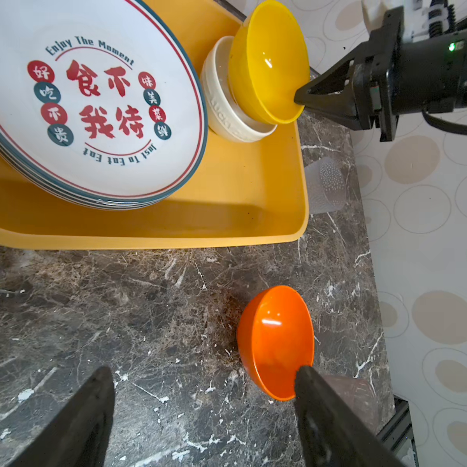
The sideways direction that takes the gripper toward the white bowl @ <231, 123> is right.
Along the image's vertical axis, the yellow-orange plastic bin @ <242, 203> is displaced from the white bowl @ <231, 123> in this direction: down.
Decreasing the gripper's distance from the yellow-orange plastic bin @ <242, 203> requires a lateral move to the right.
